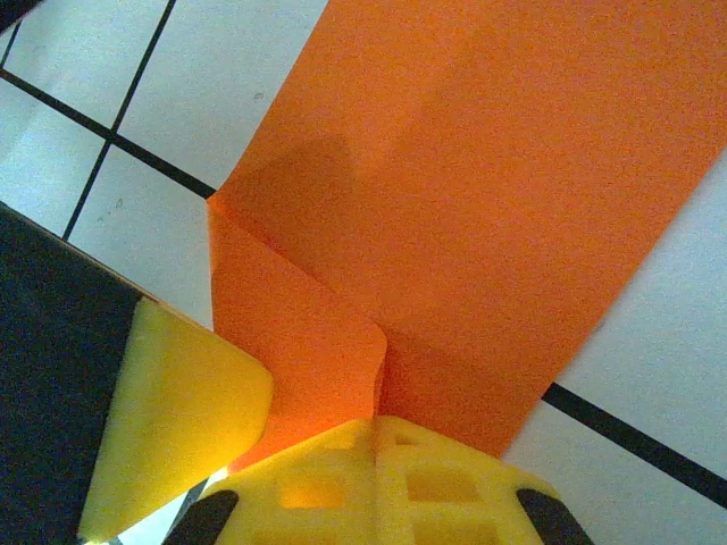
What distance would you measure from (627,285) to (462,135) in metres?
0.045

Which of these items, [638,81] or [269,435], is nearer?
[638,81]

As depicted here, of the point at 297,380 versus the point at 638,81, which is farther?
the point at 297,380

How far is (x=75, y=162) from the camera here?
6.50 inches

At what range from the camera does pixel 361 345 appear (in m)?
0.100

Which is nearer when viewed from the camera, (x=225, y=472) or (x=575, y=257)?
(x=575, y=257)

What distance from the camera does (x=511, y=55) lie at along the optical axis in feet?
0.314

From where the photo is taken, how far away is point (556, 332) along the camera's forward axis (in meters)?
0.084

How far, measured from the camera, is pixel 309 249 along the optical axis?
0.367 feet

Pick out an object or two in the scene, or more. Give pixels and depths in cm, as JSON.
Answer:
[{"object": "paper", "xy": [490, 192], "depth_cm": 9.4}]

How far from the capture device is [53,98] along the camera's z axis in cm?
17.9

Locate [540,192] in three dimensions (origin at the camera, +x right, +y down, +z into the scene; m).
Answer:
(0.035, -0.017, 0.089)

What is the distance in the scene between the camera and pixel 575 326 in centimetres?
8.3

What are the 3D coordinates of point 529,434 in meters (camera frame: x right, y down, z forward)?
(0.031, 0.030, 0.084)

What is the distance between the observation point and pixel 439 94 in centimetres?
10.2

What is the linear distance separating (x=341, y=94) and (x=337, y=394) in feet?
0.244

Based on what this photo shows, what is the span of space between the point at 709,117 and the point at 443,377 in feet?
0.221

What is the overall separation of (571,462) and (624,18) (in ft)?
0.280
